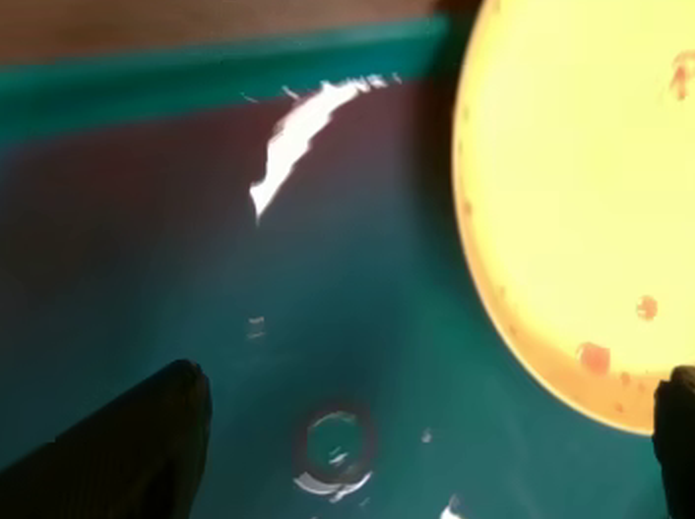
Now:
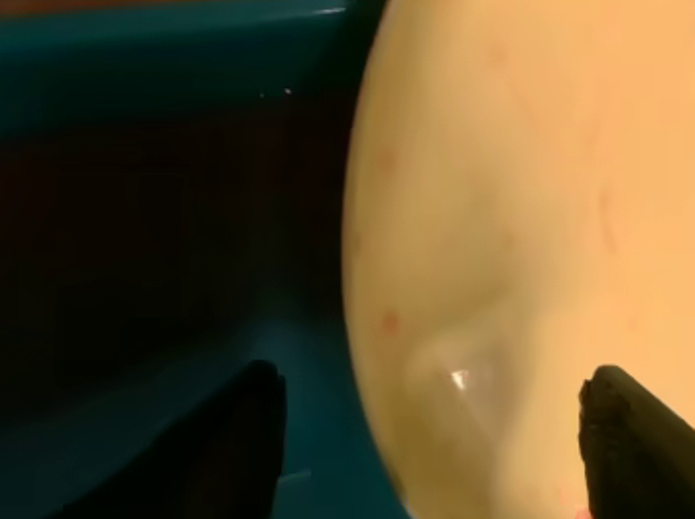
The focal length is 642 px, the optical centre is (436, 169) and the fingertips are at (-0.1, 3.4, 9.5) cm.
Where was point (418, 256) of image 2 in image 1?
[482, 168]
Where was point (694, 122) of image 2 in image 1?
[644, 98]
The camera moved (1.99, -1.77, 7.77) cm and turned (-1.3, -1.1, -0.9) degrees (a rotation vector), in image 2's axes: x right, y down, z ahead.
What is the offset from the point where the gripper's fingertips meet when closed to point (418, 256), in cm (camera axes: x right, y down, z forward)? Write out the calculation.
In image 1: (482, 168)
Lens distortion: small
Without the rotation = (482, 168) rotated by (1.3, 1.1, 0.9) degrees = (495, 154)
Shift in y = 154 − 256 = -102 px
Pixels from centre = 154 − 169 = -15 px
Depth = (focal length × move down − pixels from centre × move ahead) ÷ shift = (642 × (-1.77) − (-15) × 7.77) ÷ (-102) = (-1136.34 − (-116.55)) ÷ (-102) = -1019.79 ÷ (-102) = 10.0 cm
Right of the camera = (x − centre x) × depth ÷ focal length = (418 − 436) × 10.0 ÷ 642 = -0.3 cm
Down from the camera = (y − centre y) × depth ÷ focal length = (256 − 169) × 10.0 ÷ 642 = 1.4 cm
Offset = (right, down, depth) − fingertips = (-0.3, 1.4, 10.0) − (-0.1, 3.4, 9.5) = (-0.2, -2.0, 0.5) cm
Is that point where the fingertips would close? maybe
